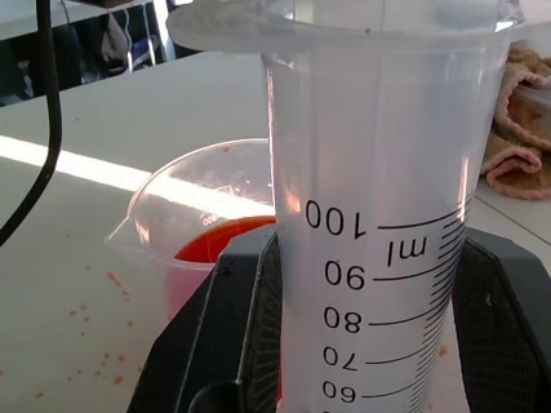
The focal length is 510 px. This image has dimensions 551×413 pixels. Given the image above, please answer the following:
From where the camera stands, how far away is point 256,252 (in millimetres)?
81

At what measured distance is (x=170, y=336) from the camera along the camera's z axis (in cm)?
6.7

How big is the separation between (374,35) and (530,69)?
49.7 cm

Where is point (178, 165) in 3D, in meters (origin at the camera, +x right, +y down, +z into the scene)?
(-0.047, -0.020, 0.255)

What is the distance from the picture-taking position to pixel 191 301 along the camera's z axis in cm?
7.2

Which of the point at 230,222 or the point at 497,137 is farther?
the point at 497,137

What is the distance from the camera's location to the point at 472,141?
0.07m

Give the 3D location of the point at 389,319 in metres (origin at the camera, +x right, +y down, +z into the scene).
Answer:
(0.019, 0.019, 0.083)

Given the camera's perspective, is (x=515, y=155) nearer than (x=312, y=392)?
No

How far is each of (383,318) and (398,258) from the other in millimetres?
12

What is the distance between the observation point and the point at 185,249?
0.848 ft

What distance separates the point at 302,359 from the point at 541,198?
0.34 metres

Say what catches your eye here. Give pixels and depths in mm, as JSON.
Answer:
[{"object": "barrel", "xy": [373, 301], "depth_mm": 81}]

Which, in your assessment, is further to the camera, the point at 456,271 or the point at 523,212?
the point at 523,212

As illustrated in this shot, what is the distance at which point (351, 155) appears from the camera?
7.1 centimetres

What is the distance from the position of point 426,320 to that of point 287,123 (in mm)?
42

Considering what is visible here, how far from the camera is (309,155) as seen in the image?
7.4 cm

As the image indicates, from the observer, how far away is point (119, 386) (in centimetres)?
28.1
